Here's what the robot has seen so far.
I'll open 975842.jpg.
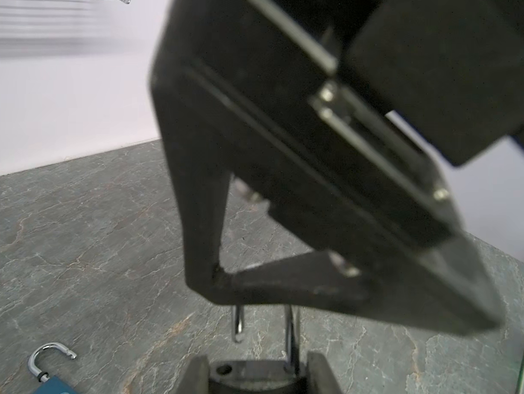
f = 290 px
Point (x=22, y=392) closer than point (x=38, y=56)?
Yes
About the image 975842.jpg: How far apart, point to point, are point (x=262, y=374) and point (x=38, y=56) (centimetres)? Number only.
60.9
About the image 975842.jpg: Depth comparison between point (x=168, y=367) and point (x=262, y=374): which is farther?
point (x=168, y=367)
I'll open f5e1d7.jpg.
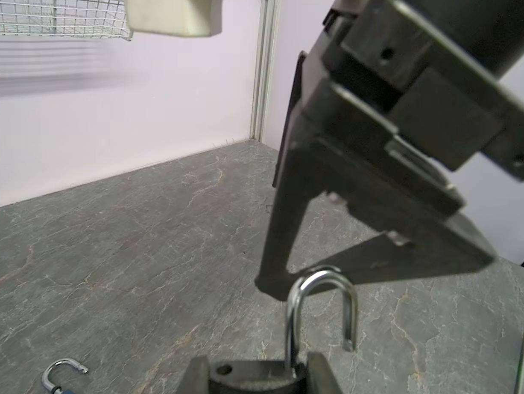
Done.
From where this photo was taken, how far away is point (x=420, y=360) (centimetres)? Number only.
34.6
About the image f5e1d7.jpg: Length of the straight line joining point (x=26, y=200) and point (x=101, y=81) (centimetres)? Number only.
25.3
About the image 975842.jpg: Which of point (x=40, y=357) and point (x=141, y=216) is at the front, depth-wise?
point (x=40, y=357)
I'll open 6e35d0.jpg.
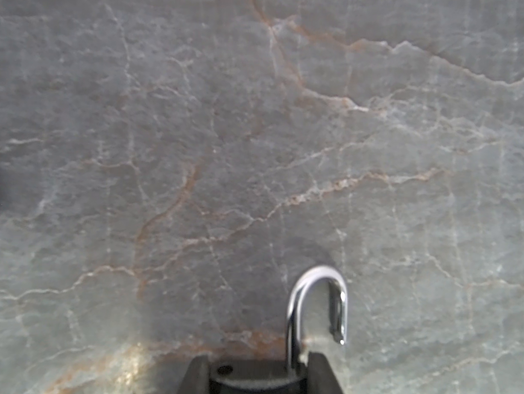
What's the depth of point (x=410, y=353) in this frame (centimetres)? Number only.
11.0
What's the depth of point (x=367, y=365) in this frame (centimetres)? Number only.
10.8
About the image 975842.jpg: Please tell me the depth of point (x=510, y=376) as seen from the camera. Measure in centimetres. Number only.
33.8
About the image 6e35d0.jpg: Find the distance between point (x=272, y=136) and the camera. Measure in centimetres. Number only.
10.0
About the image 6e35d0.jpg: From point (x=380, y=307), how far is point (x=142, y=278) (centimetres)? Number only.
8.7
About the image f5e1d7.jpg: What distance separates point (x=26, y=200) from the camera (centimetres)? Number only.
51.5
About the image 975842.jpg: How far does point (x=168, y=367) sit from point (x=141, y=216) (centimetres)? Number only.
23.5
